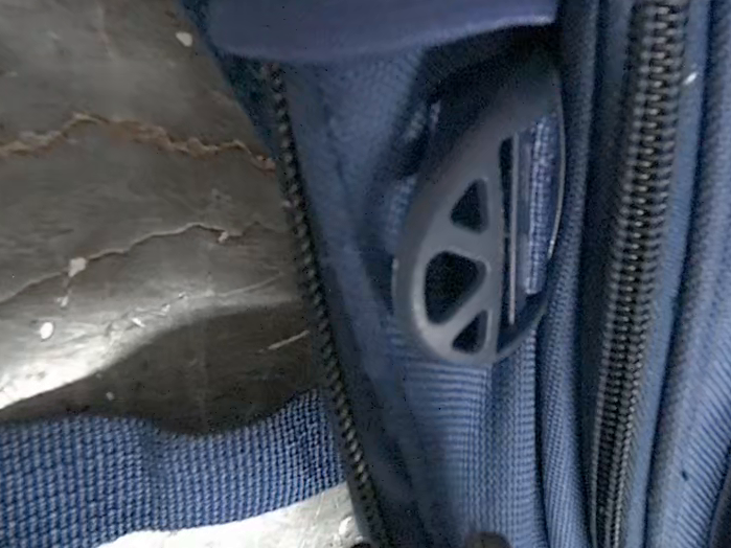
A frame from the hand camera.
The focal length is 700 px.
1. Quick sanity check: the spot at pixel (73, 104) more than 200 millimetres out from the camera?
Nope
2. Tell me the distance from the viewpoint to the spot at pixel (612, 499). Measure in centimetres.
10.1
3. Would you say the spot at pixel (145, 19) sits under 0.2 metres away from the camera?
Yep
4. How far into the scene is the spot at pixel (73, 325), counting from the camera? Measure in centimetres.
11.0
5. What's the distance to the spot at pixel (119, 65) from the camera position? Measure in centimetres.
10.0
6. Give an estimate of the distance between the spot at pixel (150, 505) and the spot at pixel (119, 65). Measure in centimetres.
6.8
